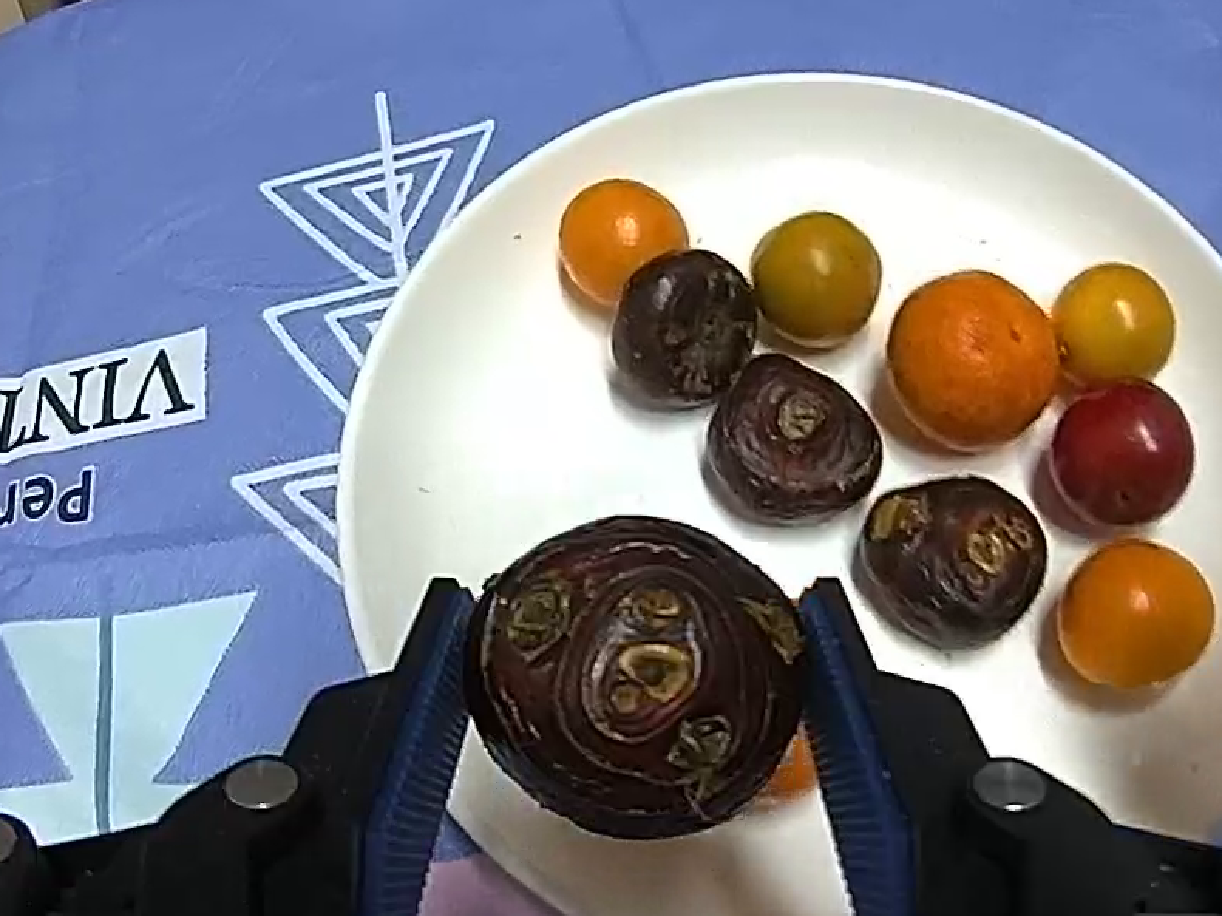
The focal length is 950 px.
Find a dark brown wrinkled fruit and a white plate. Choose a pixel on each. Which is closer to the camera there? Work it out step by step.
Dark brown wrinkled fruit: pixel (631, 691), depth ~ 9.9 cm
White plate: pixel (485, 433), depth ~ 24.8 cm
Comparison: 9.9 < 24.8
Closer: dark brown wrinkled fruit
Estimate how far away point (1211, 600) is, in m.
0.191
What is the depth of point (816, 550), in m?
0.234
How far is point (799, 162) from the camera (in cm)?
28.9
